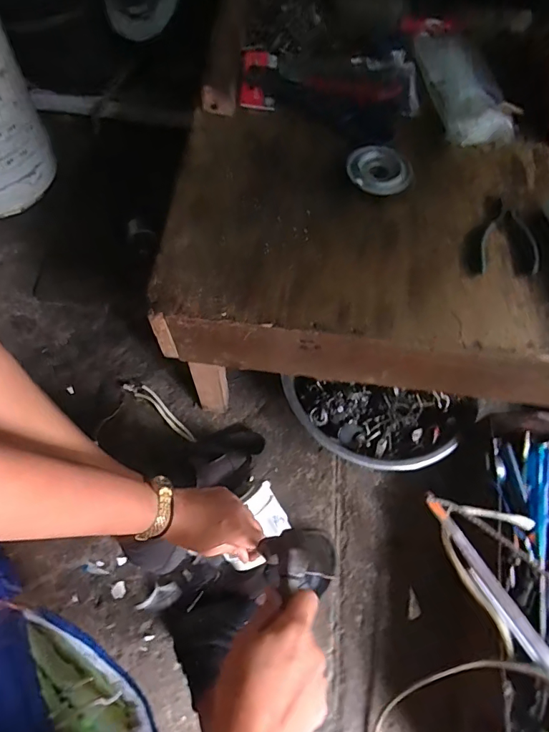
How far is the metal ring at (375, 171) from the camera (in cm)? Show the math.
Opposite edges: (346, 172), (412, 172)
Actual span across the view ≈ 7.8 cm
Span in the image = 412 − 346 = 66 px
Focal length ≈ 440 px
Depth = focal length × actual span ÷ span in the image = 440 × 7.8 ÷ 66 = 52.0 cm
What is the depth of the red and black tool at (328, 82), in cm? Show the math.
Opposite edges: (242, 77), (416, 84)
Actual span across the view ≈ 22.7 cm
Span in the image = √((416 − 242)² + (84 − 77)²) = 174 px
Depth = focal length × actual span ÷ span in the image = 440 × 22.7 ÷ 174 = 57.4 cm
